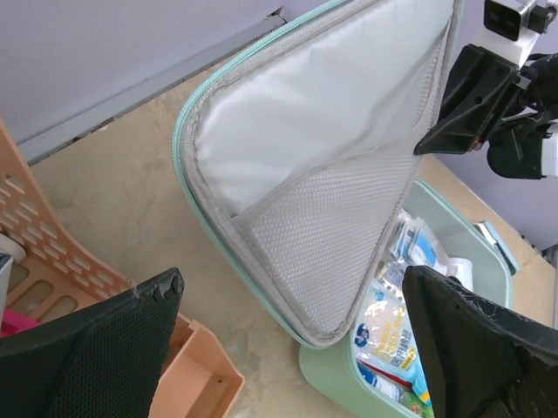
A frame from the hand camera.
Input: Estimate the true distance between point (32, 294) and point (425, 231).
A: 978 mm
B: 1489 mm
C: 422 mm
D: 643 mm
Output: C: 422 mm
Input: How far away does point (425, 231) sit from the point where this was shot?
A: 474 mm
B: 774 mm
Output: A: 474 mm
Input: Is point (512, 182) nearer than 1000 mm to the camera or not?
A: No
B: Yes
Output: B: Yes
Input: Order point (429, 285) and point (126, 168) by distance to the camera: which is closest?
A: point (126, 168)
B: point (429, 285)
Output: B: point (429, 285)
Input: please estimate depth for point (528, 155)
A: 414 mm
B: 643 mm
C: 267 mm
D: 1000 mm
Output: A: 414 mm
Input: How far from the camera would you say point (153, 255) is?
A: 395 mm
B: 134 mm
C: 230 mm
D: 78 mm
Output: A: 395 mm
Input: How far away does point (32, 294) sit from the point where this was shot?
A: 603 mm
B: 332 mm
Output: B: 332 mm
